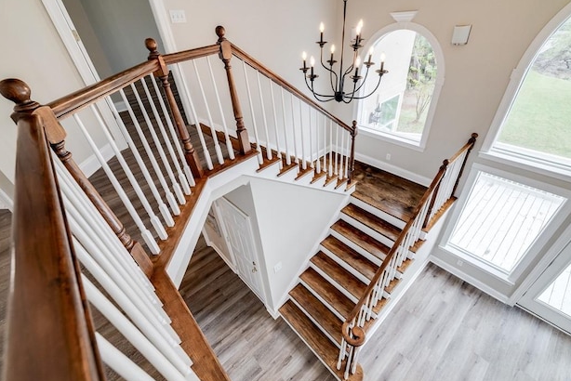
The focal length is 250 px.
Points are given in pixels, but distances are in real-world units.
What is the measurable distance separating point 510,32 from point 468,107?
791 mm

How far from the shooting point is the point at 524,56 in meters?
2.58

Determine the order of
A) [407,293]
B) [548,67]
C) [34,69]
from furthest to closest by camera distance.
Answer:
[407,293] > [548,67] > [34,69]

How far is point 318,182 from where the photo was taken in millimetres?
3212

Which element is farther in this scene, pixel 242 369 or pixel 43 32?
pixel 242 369

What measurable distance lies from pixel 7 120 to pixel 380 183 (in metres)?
4.34

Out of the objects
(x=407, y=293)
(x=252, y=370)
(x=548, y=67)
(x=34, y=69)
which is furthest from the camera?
(x=407, y=293)

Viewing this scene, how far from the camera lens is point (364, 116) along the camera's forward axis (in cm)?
440

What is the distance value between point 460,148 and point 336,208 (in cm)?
184

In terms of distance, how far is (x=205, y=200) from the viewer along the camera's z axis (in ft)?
6.61

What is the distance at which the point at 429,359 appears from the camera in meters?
3.20

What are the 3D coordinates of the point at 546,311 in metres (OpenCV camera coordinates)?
(3.41, 1.59, 3.37)

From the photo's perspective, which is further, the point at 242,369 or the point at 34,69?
the point at 242,369

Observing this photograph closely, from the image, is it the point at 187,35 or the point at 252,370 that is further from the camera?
the point at 252,370

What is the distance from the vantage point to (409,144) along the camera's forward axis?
155 inches

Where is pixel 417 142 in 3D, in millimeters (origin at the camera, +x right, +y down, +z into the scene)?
(2013, -733, 3904)

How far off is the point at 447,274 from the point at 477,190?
4.85ft

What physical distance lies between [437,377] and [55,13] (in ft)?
18.0

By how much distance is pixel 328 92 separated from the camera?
4.54 metres

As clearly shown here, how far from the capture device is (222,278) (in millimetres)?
4337

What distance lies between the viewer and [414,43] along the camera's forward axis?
348 cm

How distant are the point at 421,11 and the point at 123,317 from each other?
4058 mm

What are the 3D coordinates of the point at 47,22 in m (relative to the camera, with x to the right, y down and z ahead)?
(-2.11, -1.49, 2.20)
